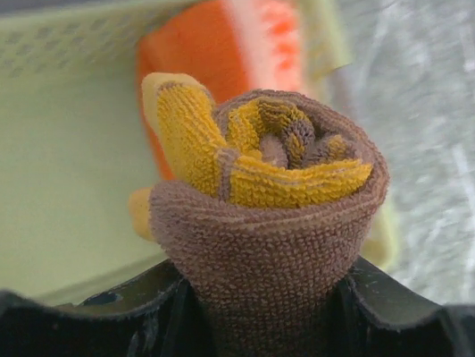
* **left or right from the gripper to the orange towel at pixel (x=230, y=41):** left
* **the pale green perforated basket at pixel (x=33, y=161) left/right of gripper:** left
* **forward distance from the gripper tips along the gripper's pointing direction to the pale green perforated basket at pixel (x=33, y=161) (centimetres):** 9.7
